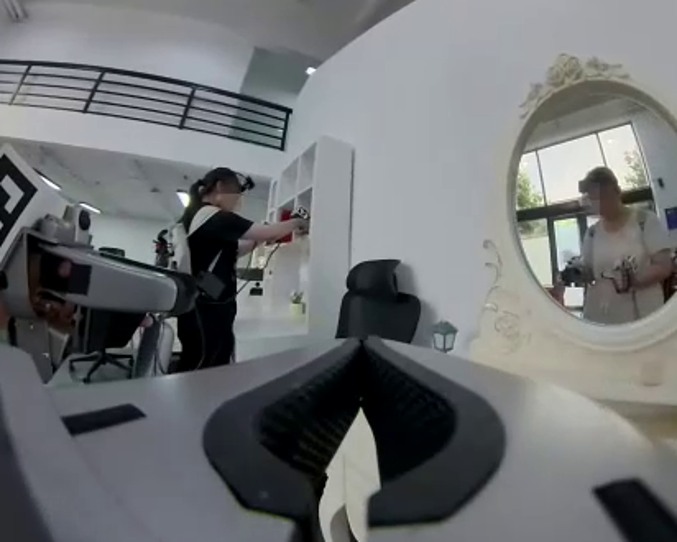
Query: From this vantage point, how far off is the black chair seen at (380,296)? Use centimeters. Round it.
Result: About 102 cm
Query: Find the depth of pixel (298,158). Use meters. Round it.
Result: About 1.67 m
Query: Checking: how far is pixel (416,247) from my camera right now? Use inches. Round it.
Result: About 39 in
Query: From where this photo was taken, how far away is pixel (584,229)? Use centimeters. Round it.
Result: About 42 cm
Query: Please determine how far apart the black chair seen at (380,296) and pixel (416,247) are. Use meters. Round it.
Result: About 0.25 m
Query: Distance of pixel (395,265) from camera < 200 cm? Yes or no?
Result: Yes
